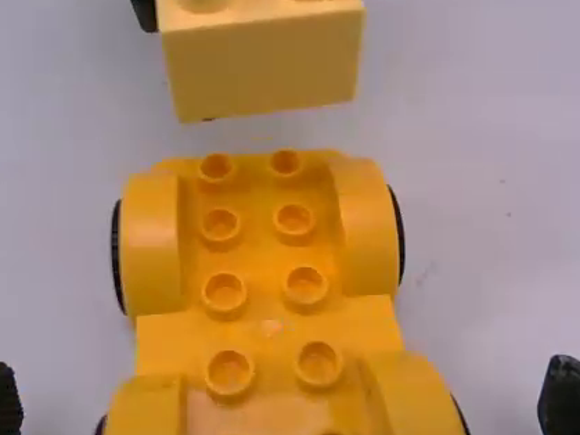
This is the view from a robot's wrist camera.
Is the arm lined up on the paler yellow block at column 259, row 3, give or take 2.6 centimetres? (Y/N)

N

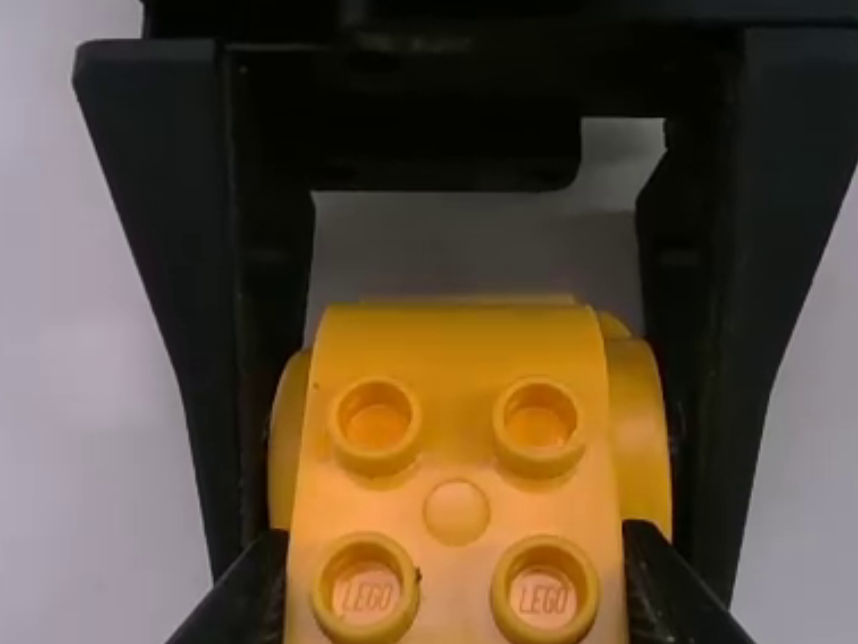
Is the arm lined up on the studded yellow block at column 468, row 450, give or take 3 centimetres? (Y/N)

Y

